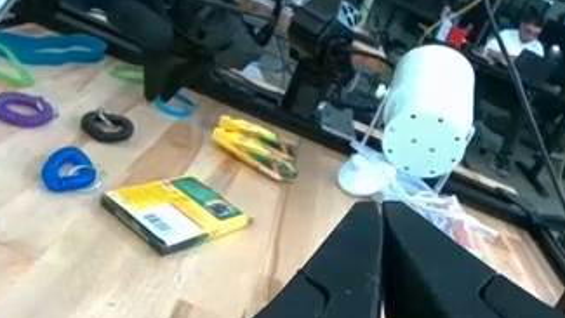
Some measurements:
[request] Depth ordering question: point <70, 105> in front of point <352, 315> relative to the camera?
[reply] No.
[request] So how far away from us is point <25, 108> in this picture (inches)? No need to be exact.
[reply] That's 21 inches.
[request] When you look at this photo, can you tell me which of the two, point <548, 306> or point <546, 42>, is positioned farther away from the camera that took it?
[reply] Point <546, 42> sits farther back.
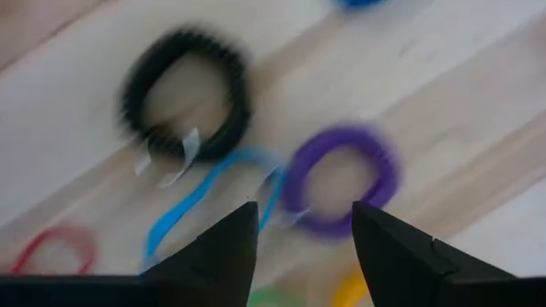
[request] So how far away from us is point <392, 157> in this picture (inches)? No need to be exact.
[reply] That's 5 inches.
